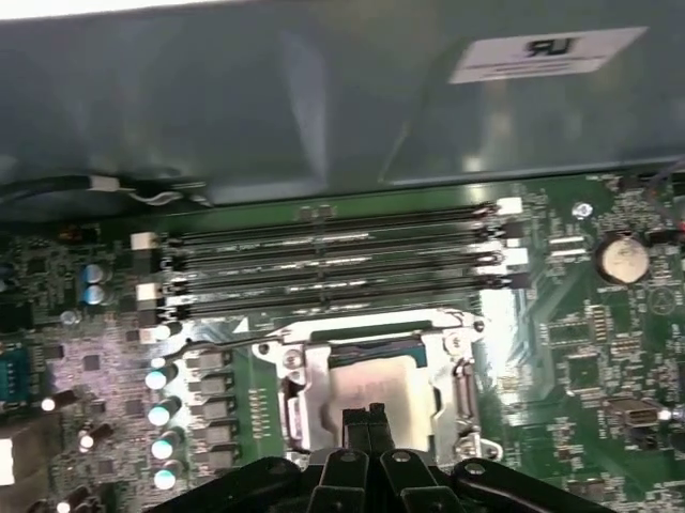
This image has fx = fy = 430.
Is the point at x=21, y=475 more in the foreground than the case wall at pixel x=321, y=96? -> Nope
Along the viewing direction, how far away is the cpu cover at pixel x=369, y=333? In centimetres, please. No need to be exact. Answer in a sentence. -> From where the picture was taken, the cpu cover at pixel x=369, y=333 is about 18 centimetres away.
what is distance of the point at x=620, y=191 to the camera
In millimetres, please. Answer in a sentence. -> In this image, the depth of the point at x=620, y=191 is roughly 190 millimetres.
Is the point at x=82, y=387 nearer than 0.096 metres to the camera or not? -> Nope
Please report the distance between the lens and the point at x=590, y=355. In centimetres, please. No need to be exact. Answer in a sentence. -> The point at x=590, y=355 sits 19 centimetres from the camera.
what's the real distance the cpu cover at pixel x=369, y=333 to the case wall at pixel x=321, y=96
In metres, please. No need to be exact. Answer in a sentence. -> The vector from the cpu cover at pixel x=369, y=333 to the case wall at pixel x=321, y=96 has a length of 0.12 metres.
